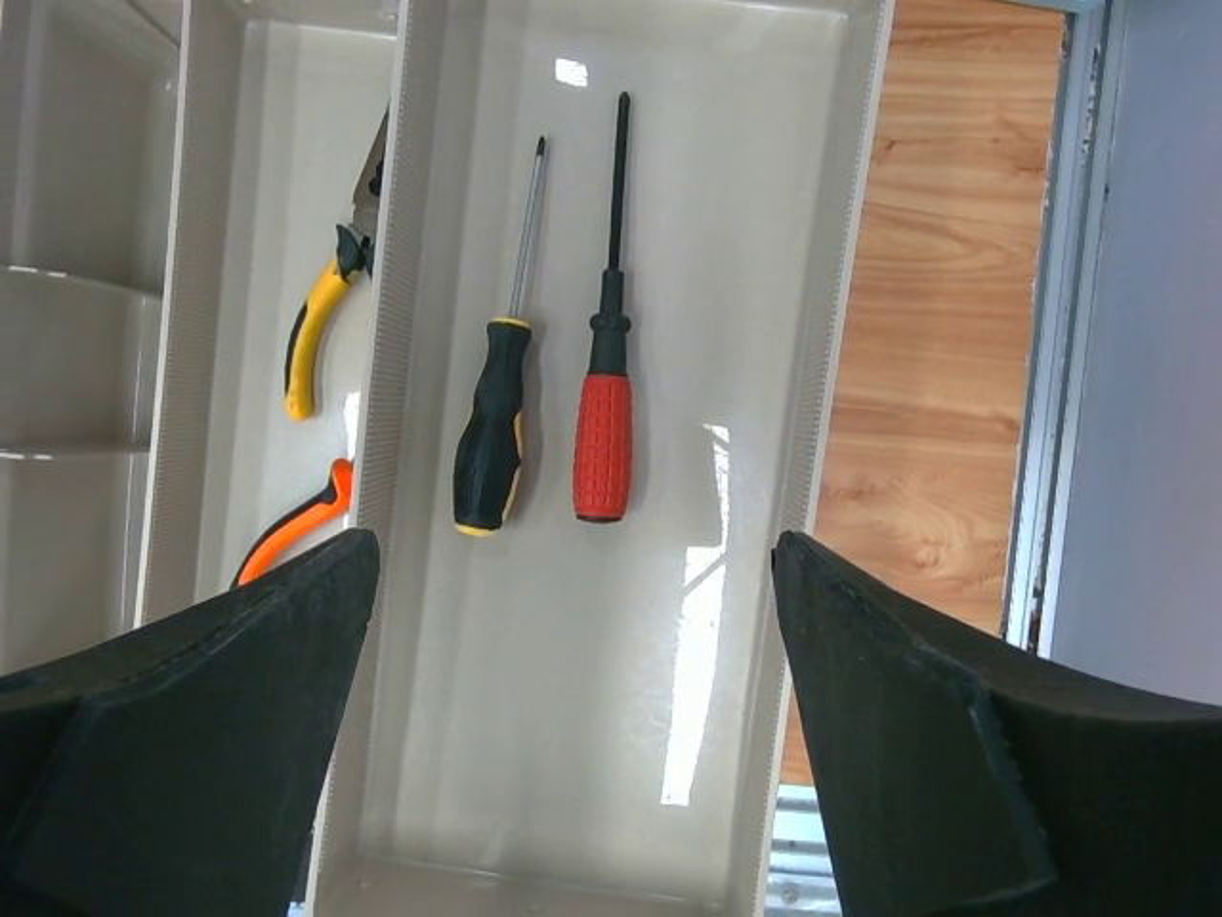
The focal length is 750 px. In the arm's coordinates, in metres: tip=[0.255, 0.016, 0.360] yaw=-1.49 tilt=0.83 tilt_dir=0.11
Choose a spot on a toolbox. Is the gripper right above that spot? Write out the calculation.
Toolbox: pixel (562, 736)
Where the gripper would land: (601, 493)
Gap right in the image ≈ -0.017 m
Gap up in the image ≈ -0.103 m
Image right, in the arm's axes = (cos(yaw), sin(yaw)) = (cos(-1.49), sin(-1.49)) = (0.081, -0.997)
Image up, in the arm's axes = (-sin(yaw), cos(yaw)) = (0.997, 0.081)
Move = gap right × image right + gap up × image up = -0.017 × (0.081, -0.997) + (-0.103) × (0.997, 0.081) = (-0.104, 0.009) m
Target = tip + move = (0.255, 0.016) + (-0.104, 0.009) = (0.151, 0.025) m
Distance to move = √((-0.104)² + 0.009²) = 0.104 m
Lined up (within 0.02 m)? 0.104 ≥ 0.02, so no
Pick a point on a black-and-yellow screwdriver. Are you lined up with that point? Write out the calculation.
Black-and-yellow screwdriver: pixel (489, 447)
Where the gripper would land: (601, 493)
Gap right in the image ≈ -0.043 m
Gap up in the image ≈ 0.018 m
Image right, in the arm's axes = (cos(yaw), sin(yaw)) = (cos(-1.49), sin(-1.49)) = (0.081, -0.997)
Image up, in the arm's axes = (-sin(yaw), cos(yaw)) = (0.997, 0.081)
Move = gap right × image right + gap up × image up = -0.043 × (0.081, -0.997) + 0.018 × (0.997, 0.081) = (0.014, 0.044) m
Target = tip + move = (0.255, 0.016) + (0.014, 0.044) = (0.269, 0.060) m
Distance to move = √(0.014² + 0.044²) = 0.046 m
Lined up (within 0.02 m)? 0.046 ≥ 0.02, so no
